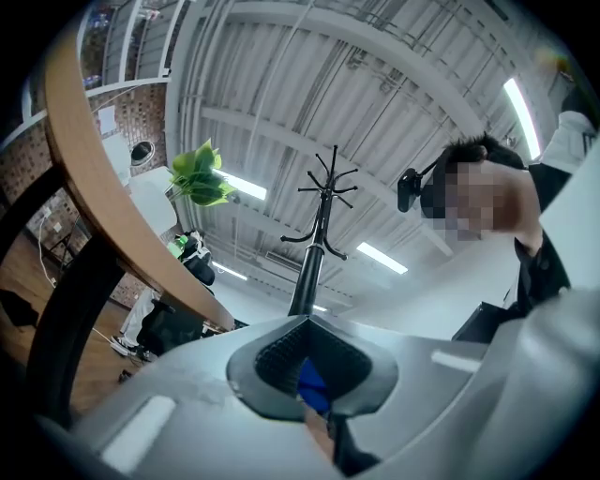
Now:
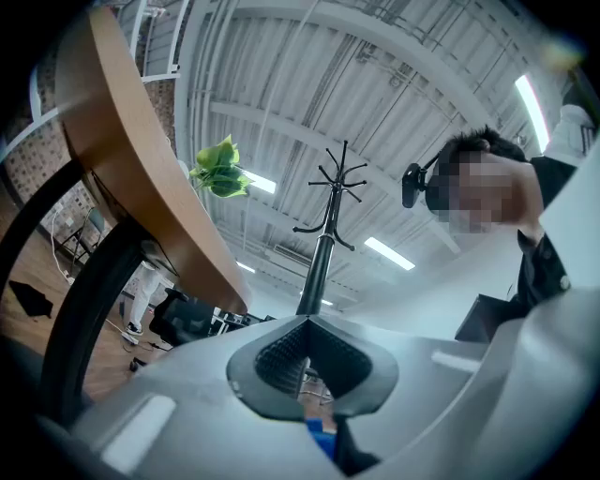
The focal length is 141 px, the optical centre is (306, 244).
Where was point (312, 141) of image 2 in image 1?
[303, 146]
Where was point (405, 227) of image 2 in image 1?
[397, 231]
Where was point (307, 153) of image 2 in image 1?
[298, 159]
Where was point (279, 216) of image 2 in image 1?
[271, 222]
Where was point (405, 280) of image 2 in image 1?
[399, 284]
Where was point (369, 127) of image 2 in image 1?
[360, 132]
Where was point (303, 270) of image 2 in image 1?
[295, 277]
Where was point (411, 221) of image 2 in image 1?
[403, 225]
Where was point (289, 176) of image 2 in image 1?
[280, 182]
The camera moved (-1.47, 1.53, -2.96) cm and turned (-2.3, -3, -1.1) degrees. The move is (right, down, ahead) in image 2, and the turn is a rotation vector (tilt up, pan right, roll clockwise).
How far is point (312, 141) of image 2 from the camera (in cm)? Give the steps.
In image 1: (303, 146)
Lens distortion: too large to triangulate
Depth by eye ≈ 162.9 cm
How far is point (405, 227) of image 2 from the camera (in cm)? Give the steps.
In image 1: (397, 231)
Lens distortion: too large to triangulate
Depth by eye ≈ 244.6 cm
